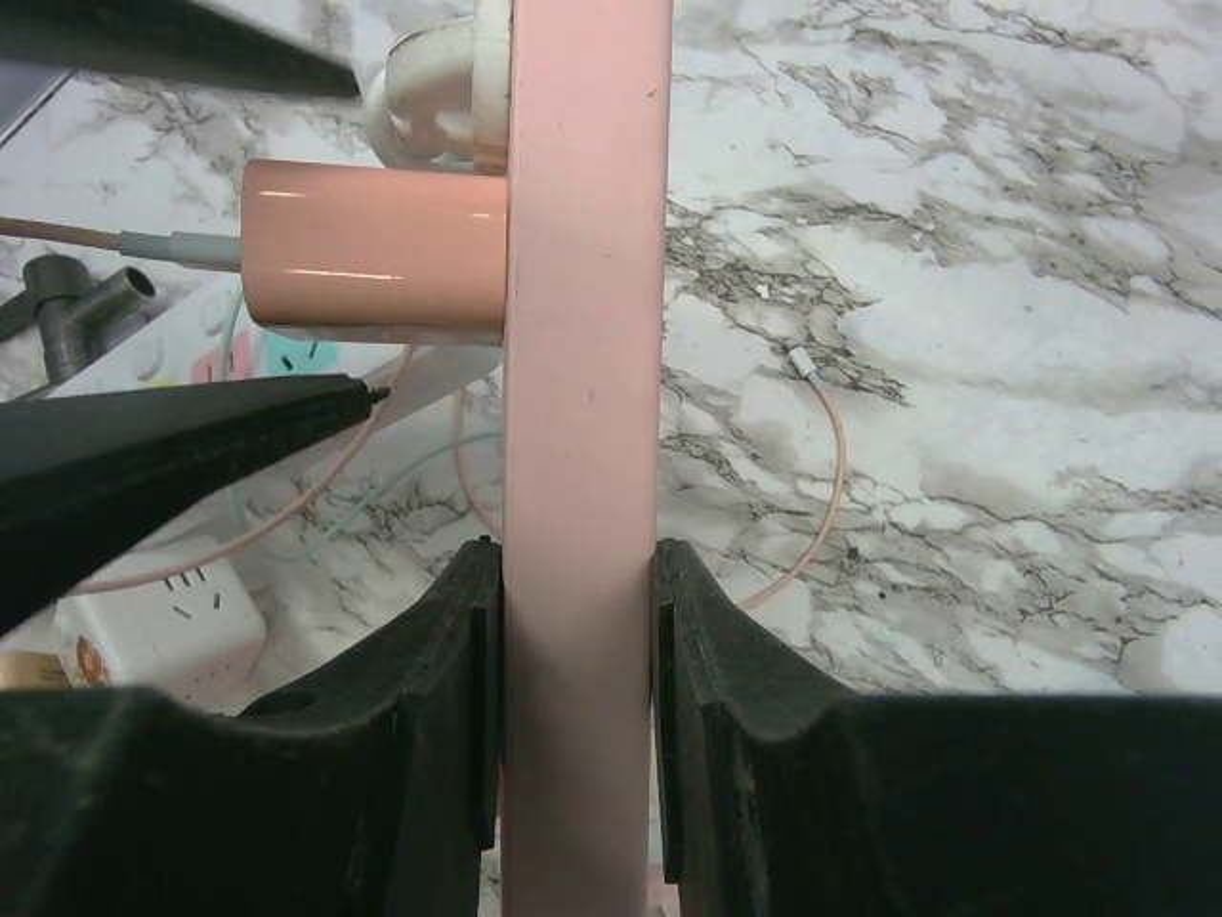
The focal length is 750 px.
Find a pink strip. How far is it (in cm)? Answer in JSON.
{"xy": [592, 62], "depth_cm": 12.3}
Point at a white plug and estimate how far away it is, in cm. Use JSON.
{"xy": [184, 635], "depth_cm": 29.0}
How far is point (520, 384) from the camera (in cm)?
12.4
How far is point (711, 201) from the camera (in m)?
0.407
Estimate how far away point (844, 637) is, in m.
0.327
